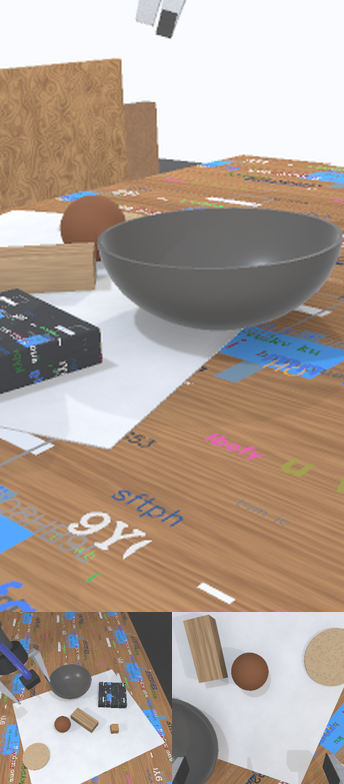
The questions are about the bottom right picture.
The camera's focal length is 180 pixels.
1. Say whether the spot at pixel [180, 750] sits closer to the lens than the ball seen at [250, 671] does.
no
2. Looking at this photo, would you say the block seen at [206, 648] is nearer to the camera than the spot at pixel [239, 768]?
yes
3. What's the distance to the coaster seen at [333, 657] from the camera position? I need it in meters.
0.274 m
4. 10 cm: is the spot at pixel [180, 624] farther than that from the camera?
yes
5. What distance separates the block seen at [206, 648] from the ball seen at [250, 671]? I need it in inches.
3.3 in
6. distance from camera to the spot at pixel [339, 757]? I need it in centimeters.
30.8 cm
